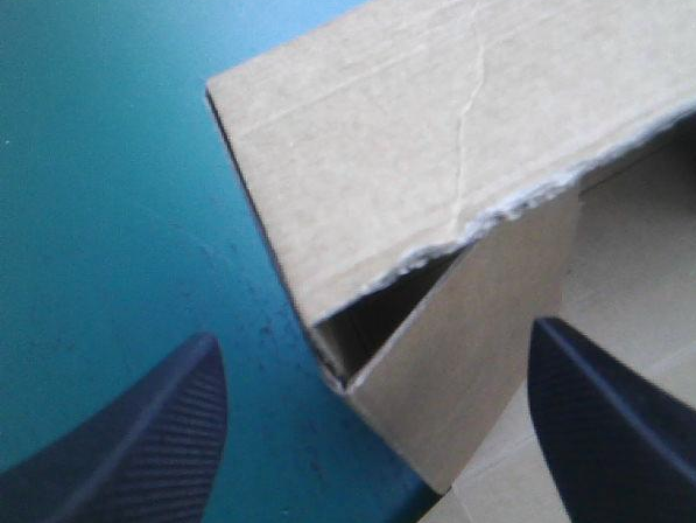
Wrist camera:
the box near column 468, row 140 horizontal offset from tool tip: 2.2 centimetres to the right
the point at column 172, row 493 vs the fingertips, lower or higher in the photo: lower
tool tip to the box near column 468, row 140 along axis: 3.1 centimetres
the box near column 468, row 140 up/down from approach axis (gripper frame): 4.1 centimetres up
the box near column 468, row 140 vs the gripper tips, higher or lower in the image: higher
